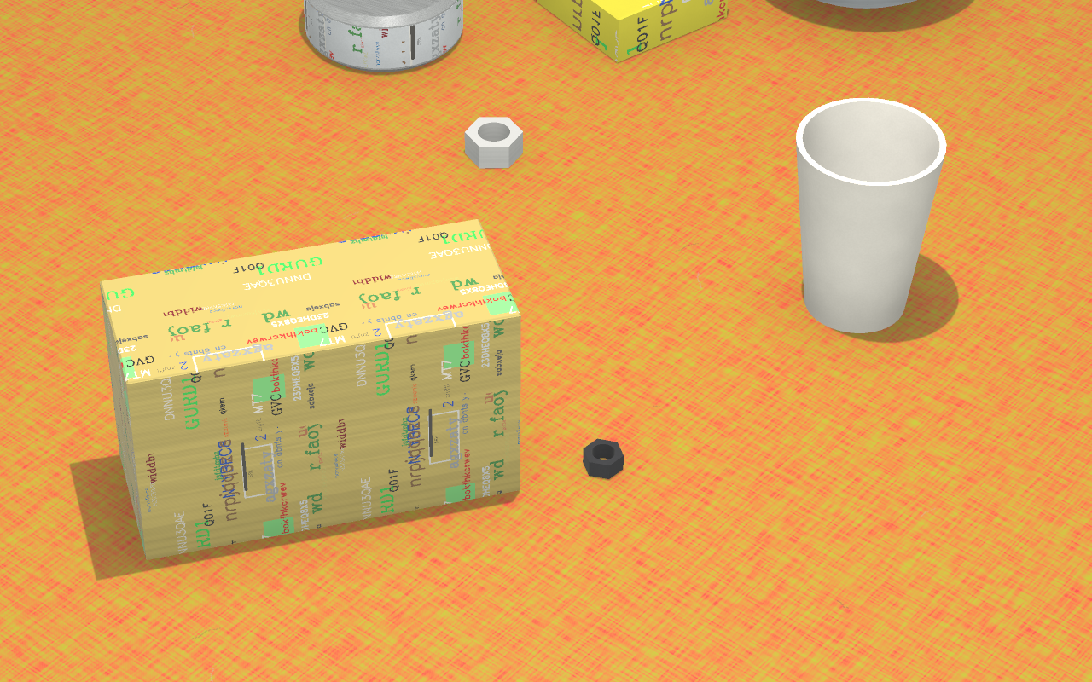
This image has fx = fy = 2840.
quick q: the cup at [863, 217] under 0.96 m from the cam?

no

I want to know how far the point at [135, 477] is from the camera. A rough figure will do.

1.2 m

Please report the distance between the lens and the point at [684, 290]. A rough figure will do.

1.4 m

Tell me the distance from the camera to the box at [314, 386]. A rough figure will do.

1.2 m

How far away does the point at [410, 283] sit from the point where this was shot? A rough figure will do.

1.2 m

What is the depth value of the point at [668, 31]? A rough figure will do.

1.5 m

